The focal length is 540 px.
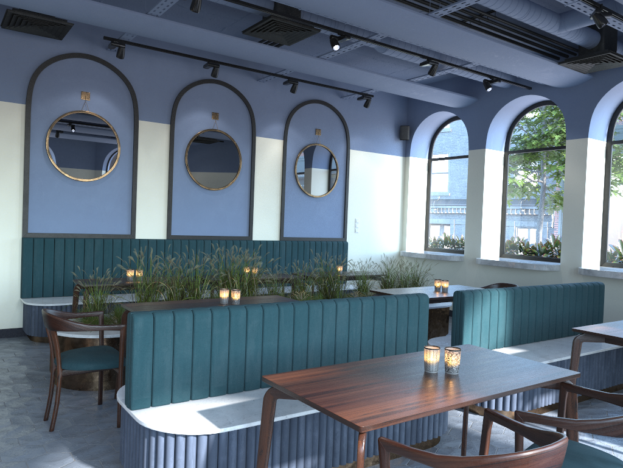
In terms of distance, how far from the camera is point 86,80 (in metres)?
6.57

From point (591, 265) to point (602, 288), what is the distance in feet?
6.14

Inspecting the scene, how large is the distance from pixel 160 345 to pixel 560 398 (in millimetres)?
2048

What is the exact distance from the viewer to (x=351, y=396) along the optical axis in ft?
7.22

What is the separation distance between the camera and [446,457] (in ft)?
5.64

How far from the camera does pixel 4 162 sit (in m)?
6.12

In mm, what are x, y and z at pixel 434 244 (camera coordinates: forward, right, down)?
(9770, 2231, 182)

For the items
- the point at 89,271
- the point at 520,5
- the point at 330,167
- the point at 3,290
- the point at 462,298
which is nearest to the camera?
the point at 462,298

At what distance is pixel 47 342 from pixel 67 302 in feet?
1.58

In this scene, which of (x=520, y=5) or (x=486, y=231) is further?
(x=486, y=231)

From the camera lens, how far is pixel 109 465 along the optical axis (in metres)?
3.14

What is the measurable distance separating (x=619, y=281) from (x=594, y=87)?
8.20 feet

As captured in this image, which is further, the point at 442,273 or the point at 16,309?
the point at 442,273

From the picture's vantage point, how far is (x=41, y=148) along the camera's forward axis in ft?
20.8

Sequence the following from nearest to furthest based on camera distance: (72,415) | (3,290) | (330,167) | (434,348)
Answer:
(434,348), (72,415), (3,290), (330,167)

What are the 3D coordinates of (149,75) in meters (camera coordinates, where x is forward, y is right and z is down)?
(7.02, -2.11, -2.05)

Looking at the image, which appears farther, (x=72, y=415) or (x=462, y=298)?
(x=462, y=298)

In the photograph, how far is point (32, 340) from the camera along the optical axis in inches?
239

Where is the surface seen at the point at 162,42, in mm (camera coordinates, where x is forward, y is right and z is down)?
(7095, -1964, -2508)

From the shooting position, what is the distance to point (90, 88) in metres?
6.61

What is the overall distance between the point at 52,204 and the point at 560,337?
226 inches

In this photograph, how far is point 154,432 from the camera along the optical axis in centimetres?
264

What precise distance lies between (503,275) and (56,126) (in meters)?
6.37
